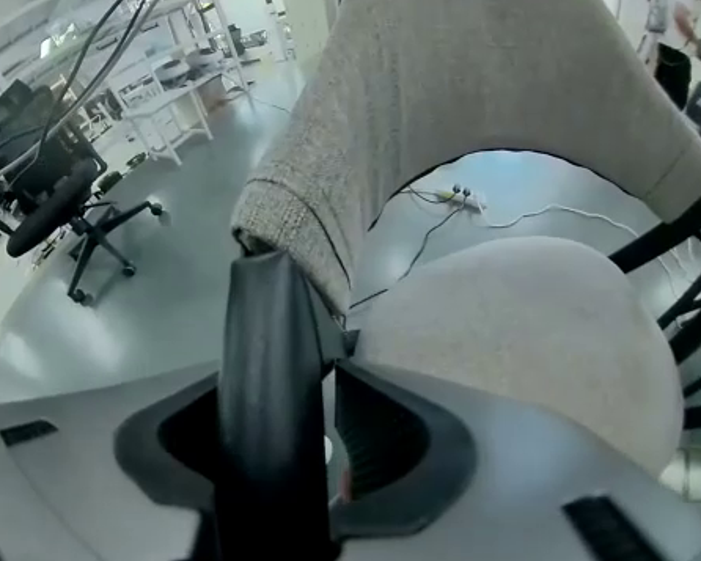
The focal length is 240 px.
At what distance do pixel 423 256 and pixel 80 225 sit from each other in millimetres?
1452

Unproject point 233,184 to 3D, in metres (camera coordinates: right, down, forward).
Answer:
(-0.608, -0.503, 1.069)

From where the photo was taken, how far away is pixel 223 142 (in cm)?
130.6

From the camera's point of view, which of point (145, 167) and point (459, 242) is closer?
point (459, 242)

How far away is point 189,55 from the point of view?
1284 millimetres

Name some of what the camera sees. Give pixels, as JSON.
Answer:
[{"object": "black frame post", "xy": [269, 368]}]

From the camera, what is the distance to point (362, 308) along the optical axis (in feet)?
2.386

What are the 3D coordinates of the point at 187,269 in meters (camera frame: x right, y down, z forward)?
(-0.661, -0.029, 0.820)

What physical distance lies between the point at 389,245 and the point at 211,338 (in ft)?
2.260

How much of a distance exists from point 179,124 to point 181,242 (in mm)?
1354

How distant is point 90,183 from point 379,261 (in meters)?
1.246

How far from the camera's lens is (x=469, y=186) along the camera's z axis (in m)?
0.963

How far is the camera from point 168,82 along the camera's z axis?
118.7cm

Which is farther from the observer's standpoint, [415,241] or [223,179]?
[223,179]

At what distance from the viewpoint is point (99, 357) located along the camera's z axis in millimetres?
614

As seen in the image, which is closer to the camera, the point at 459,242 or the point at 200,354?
the point at 200,354

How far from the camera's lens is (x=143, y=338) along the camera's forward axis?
2.213 ft

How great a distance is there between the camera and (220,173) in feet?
3.693
